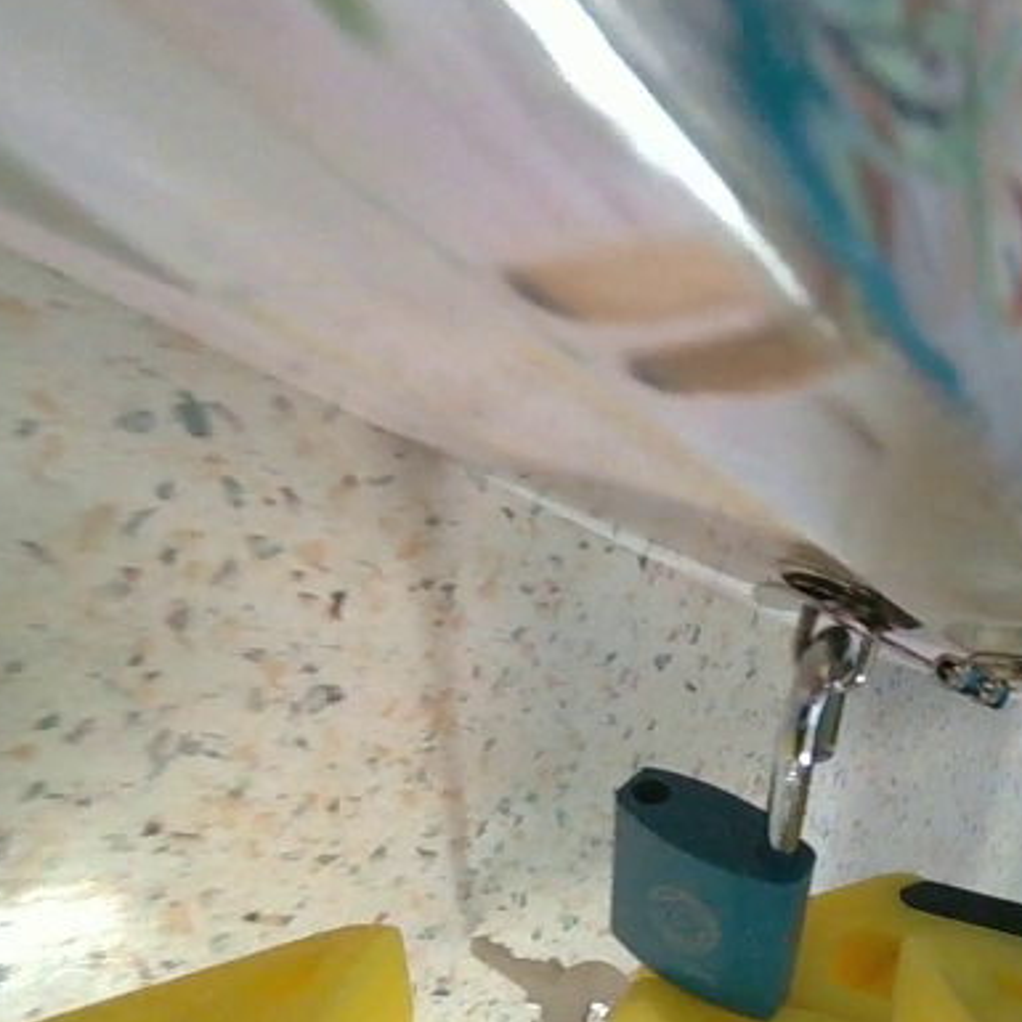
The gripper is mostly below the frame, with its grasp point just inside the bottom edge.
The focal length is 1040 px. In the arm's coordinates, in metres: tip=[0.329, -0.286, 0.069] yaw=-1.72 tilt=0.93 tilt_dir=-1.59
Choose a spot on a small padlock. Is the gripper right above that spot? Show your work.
Small padlock: pixel (710, 869)
Going straight down, the gripper lands at: (277, 780)
Error right in the image ≈ 0.023 m
Error up in the image ≈ -0.004 m
Image right, in the arm's axes = (cos(yaw), sin(yaw)) = (cos(-1.72), sin(-1.72)) = (-0.149, -0.989)
Image up, in the arm's axes = (-sin(yaw), cos(yaw)) = (0.989, -0.149)
Move = error right · image right + error up · image up = 0.023 · (-0.149, -0.989) + (-0.004) · (0.989, -0.149) = (-0.007, -0.022) m
Target = tip + move = (0.329, -0.286) + (-0.007, -0.022) = (0.322, -0.308) m
Distance to move = √((-0.007)² + (-0.022)²) = 0.023 m
Lined up (within 0.02 m)? 0.023 ≥ 0.02, so no
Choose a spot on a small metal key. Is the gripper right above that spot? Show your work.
Small metal key: pixel (574, 994)
Going straight down, the gripper lands at: (277, 780)
Error right in the image ≈ 0.022 m
Error up in the image ≈ -0.033 m
Image right, in the arm's axes = (cos(yaw), sin(yaw)) = (cos(-1.72), sin(-1.72)) = (-0.149, -0.989)
Image up, in the arm's axes = (-sin(yaw), cos(yaw)) = (0.989, -0.149)
Move = error right · image right + error up · image up = 0.022 · (-0.149, -0.989) + (-0.033) · (0.989, -0.149) = (-0.036, -0.017) m
Target = tip + move = (0.329, -0.286) + (-0.036, -0.017) = (0.293, -0.303) m
Distance to move = √((-0.036)² + (-0.017)²) = 0.040 m
Lined up (within 0.02 m)? 0.040 ≥ 0.02, so no
